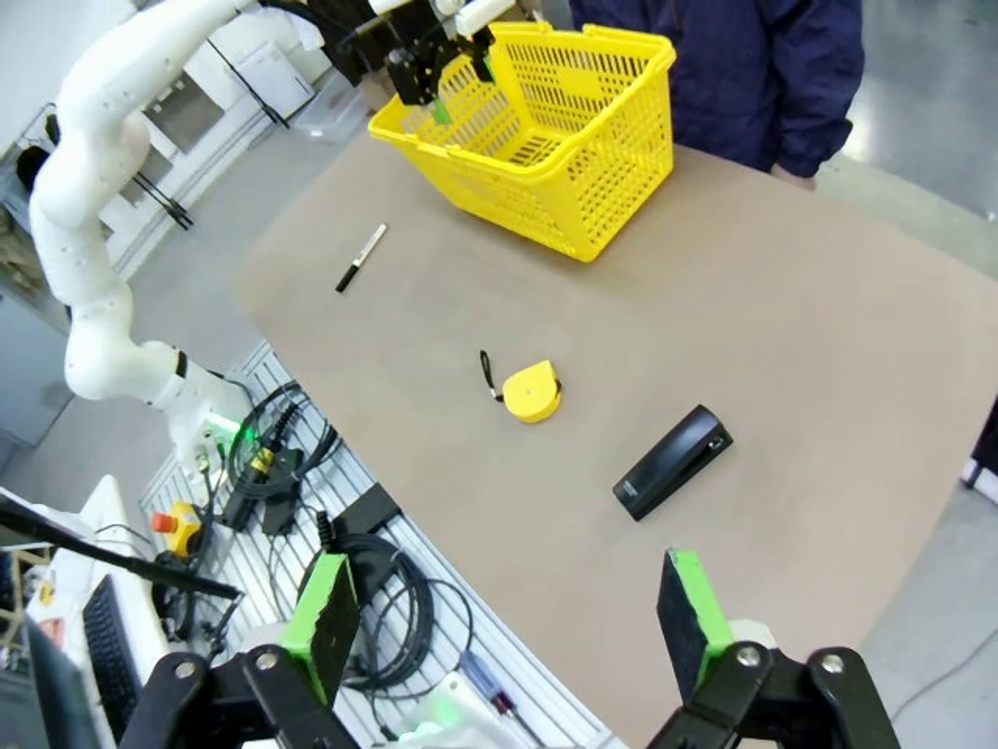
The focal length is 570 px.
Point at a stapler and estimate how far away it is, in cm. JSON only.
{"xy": [697, 437], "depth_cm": 46.8}
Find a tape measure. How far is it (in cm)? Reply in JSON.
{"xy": [532, 390], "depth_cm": 59.5}
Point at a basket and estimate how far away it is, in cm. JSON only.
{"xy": [559, 167], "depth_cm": 50.7}
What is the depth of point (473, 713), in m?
0.599
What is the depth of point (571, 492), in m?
0.547
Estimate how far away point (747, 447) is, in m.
0.492
